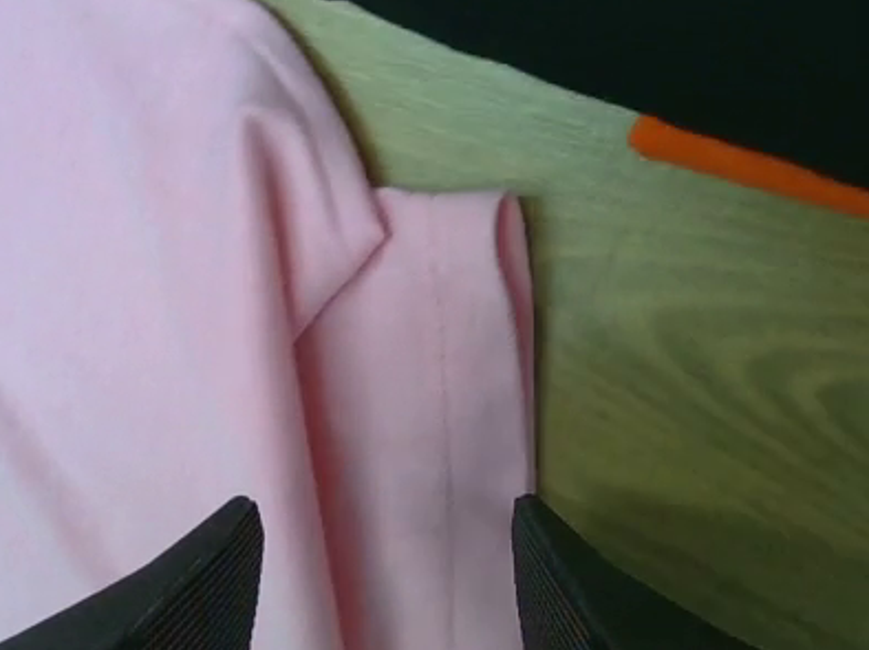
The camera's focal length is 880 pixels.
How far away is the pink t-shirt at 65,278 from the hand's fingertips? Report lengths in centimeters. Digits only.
11.6

